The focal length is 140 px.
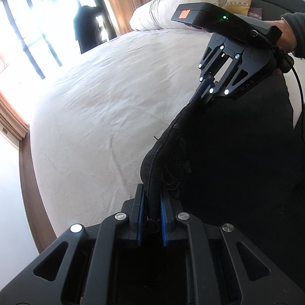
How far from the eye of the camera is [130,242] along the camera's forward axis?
6.6cm

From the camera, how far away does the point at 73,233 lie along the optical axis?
6.1 cm

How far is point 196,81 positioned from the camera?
33.1cm

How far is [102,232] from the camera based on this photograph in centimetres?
6.3

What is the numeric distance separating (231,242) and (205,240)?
0.014 metres

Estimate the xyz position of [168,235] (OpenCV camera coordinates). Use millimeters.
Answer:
(9, 44, 68)

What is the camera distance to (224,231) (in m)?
0.063

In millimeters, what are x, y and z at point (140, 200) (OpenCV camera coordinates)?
(-9, 34, 99)

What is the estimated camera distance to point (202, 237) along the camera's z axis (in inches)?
2.36

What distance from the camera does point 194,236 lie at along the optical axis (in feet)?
0.200

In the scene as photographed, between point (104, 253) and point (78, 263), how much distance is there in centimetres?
1.7

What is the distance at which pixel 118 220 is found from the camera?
0.074m

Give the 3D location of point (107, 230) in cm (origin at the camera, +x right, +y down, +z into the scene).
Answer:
(-2.3, 4.0, 6.5)

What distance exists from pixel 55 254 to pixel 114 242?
0.032m

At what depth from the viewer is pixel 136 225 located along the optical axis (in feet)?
0.245
